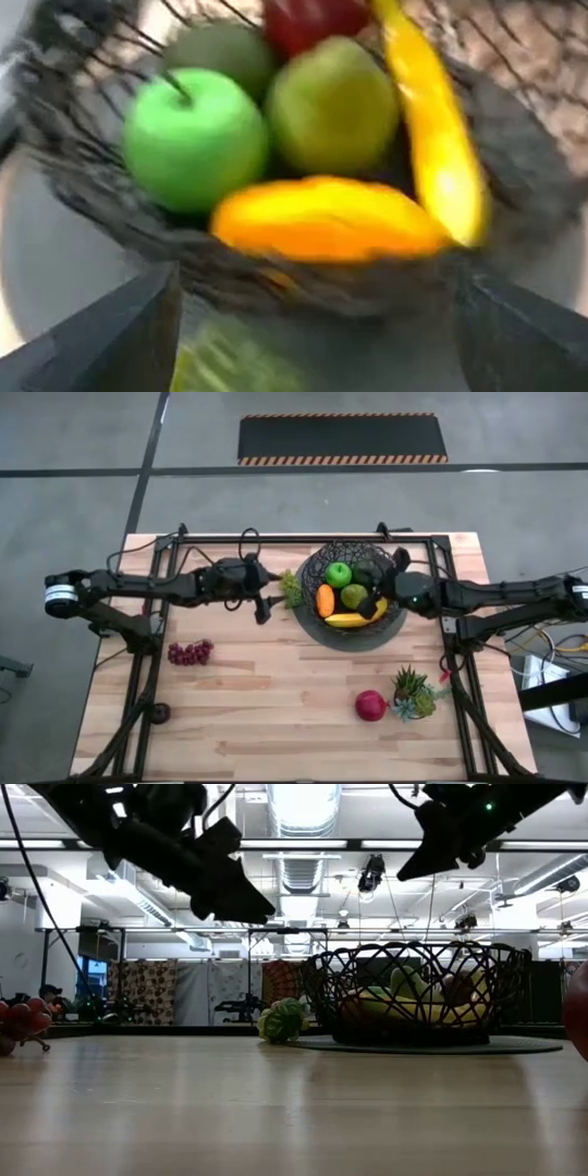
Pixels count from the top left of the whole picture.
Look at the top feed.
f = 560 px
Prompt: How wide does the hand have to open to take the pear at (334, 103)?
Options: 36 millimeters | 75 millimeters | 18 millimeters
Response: 75 millimeters

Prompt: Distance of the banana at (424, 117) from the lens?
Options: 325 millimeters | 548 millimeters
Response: 325 millimeters

